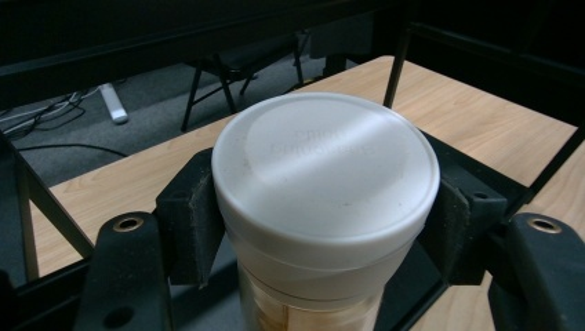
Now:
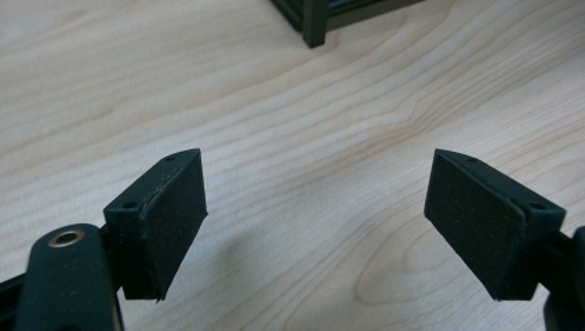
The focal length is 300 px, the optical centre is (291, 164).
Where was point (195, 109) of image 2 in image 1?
out of view
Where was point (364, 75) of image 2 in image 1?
out of view
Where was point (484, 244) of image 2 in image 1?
on the gripper
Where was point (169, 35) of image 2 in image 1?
out of view
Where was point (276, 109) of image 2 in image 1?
out of view
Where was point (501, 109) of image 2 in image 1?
out of view
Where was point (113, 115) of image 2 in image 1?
out of view
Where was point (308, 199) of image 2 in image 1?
out of view
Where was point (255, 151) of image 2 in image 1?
out of view
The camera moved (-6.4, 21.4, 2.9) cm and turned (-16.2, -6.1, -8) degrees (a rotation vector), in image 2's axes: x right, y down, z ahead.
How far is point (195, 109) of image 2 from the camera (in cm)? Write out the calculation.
In image 1: out of view, so can't triangulate
Depth ≈ 14.8 cm
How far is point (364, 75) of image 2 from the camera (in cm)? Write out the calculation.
In image 1: out of view, so can't triangulate
Depth ≈ 16.2 cm
